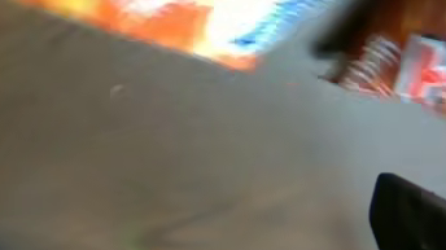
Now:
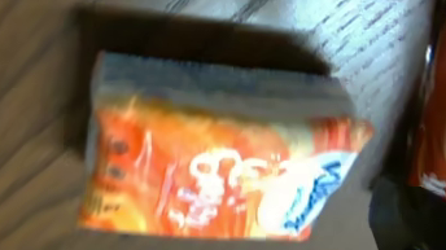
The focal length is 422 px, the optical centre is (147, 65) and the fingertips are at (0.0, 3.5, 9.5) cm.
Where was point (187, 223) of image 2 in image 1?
[129, 11]
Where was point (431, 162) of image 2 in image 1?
[385, 18]
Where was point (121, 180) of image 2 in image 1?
out of view
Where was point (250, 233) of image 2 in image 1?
[195, 47]
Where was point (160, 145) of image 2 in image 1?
out of view
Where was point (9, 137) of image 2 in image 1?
out of view
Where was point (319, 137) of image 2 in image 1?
out of view
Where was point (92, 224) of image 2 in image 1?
out of view
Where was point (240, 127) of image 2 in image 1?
out of view
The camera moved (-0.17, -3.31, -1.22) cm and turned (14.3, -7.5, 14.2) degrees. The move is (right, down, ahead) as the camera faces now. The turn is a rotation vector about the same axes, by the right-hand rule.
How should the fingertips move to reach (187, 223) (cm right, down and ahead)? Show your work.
In image 1: (129, 11)
Lens distortion: small
With the camera's turn undone = (129, 11) rotated by (-14.3, 7.5, -14.2) degrees = (184, 115)
Disparity in y = 115 - 223 = -108 px
Pixels from centre = 115 - 65 = 50 px
Depth = (focal length × move down - pixels from centre × move ahead) / disparity = (422 × (-3.31) - 50 × (-1.22)) / (-108) = (-1396.82 - (-61)) / (-108) = -1335.82 / (-108) = 12.4 cm
Right of the camera = (x - centre x) × depth / focal length = (187 - 147) × 12.4 / 422 = 1.2 cm
Down from the camera = (y - centre y) × depth / focal length = (223 - 65) × 12.4 / 422 = 4.6 cm
Offset = (right, down, depth) - fingertips = (1.2, 4.6, 12.4) - (0.0, 3.5, 9.5) = (1.2, 1.1, 2.9) cm
Would the fingertips close on that exact spot? no
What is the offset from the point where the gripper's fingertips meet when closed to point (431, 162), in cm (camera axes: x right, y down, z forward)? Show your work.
In image 1: (385, 18)
Lens distortion: small
With the camera's turn undone = (385, 18) rotated by (-14.3, 7.5, -14.2) degrees = (452, 55)
Disparity in y = 55 - 162 = -107 px
Pixels from centre = 55 - 65 = -10 px
Depth = (focal length × move down - pixels from centre × move ahead) / disparity = (422 × (-3.31) - (-10) × (-1.22)) / (-107) = (-1396.82 - 12.2) / (-107) = -1409.02 / (-107) = 13.2 cm
Right of the camera = (x - centre x) × depth / focal length = (431 - 147) × 13.2 / 422 = 8.9 cm
Down from the camera = (y - centre y) × depth / focal length = (162 - 65) × 13.2 / 422 = 3.0 cm
Offset = (right, down, depth) - fingertips = (8.9, 3.0, 13.2) - (0.0, 3.5, 9.5) = (8.9, -0.5, 3.7) cm
Would the fingertips close on that exact spot? no
